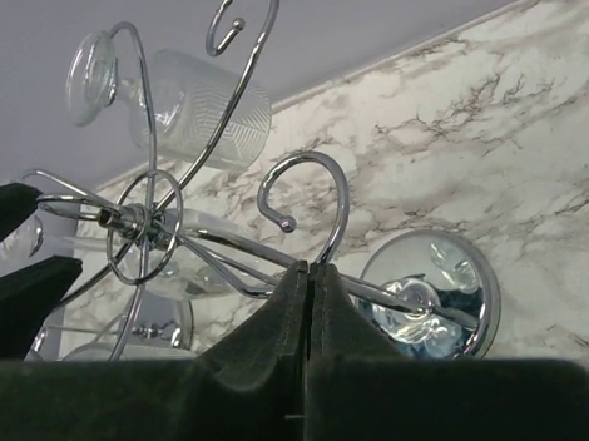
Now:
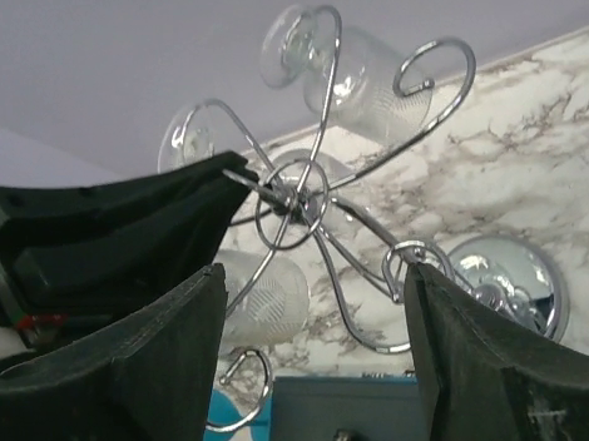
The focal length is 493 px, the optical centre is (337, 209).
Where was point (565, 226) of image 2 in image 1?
[500, 216]
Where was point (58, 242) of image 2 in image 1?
out of view
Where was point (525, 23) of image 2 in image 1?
[448, 0]
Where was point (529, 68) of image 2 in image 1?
[455, 49]
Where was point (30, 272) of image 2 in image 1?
moved
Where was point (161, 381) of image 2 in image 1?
on the gripper
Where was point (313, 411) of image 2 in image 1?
hidden
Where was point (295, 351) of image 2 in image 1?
hidden
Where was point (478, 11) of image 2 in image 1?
out of view
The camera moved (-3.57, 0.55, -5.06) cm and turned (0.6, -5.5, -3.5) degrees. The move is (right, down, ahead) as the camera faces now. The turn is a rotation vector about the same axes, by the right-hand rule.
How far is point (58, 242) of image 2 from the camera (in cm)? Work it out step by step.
Match in image 1: out of view, so can't triangulate
Depth ~ 22.0 cm
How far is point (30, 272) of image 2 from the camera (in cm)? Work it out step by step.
Match in image 1: it moved, so can't triangulate
Depth ~ 19.3 cm
